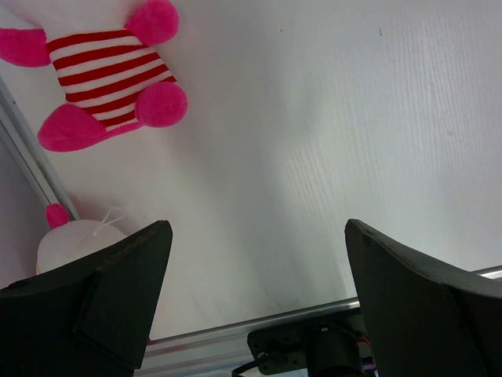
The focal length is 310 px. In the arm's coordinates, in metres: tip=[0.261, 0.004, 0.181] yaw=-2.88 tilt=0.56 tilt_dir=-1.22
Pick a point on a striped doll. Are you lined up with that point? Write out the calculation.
Striped doll: pixel (103, 79)
Spot straight below the gripper: (268, 156)
Error right in the picture ≈ -0.121 m
Error up in the picture ≈ 0.073 m
Picture right, in the arm's axes = (cos(yaw), sin(yaw)) = (cos(-2.88), sin(-2.88)) = (-0.966, -0.259)
Picture up, in the arm's axes = (-sin(yaw), cos(yaw)) = (0.259, -0.966)
Move = error right * picture right + error up * picture up = -0.121 * (-0.966, -0.259) + 0.073 * (0.259, -0.966) = (0.136, -0.039) m
New position = tip + move = (0.261, 0.004) + (0.136, -0.039) = (0.397, -0.035) m
Distance to move = sqrt(0.136^2 + (-0.039)^2) = 0.141 m
Lined up (within 0.02 m)? 0.141 >= 0.02, so no
